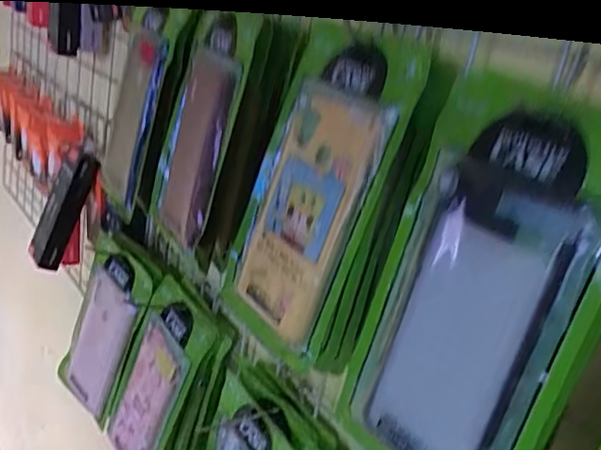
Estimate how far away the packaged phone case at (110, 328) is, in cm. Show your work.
Edges: (130, 256), (81, 402)
Actual size ≈ 17.5 cm
Size in the image = √((130 - 81)² + (402 - 256)²) = 154 px
Focal length ≈ 620 px
Distance = focal length · actual size / size in the image = 620 · 17.5 / 154 = 70.5 cm
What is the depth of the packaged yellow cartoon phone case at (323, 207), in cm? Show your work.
Edges: (388, 36), (272, 346)
Actual size ≈ 22.0 cm
Size in the image = √((388 - 272)² + (346 - 36)²) = 331 px
Distance = focal length · actual size / size in the image = 620 · 22.0 / 331 = 41.2 cm
